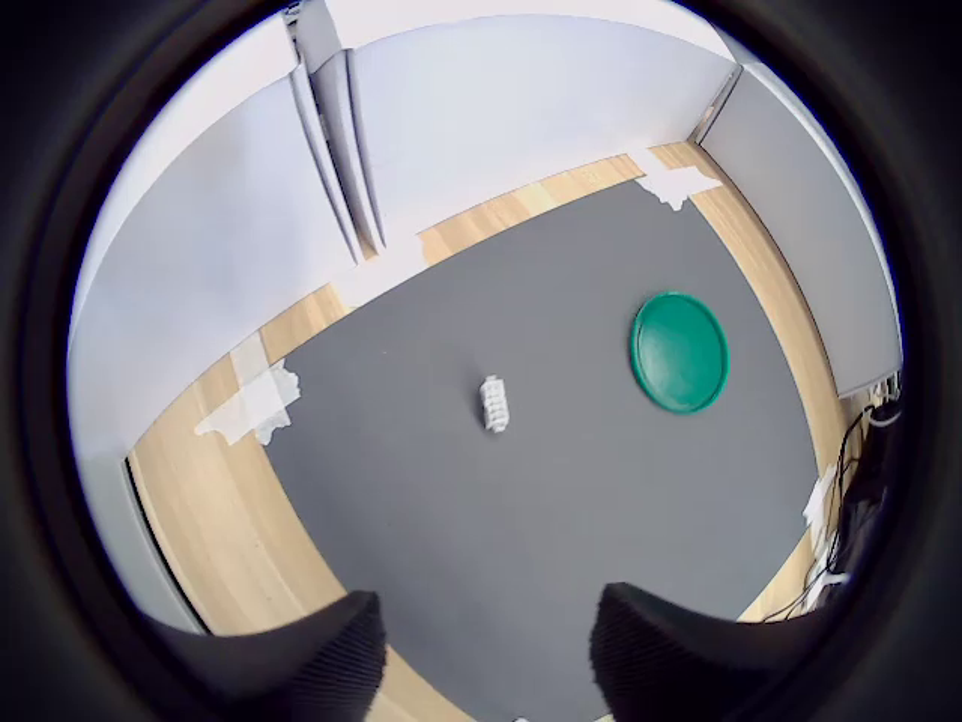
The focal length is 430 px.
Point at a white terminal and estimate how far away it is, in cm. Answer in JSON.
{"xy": [495, 403], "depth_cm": 23.4}
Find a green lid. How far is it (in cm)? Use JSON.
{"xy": [680, 351], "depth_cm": 26.7}
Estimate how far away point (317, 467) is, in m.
0.24
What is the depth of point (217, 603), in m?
0.20
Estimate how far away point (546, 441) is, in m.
0.25
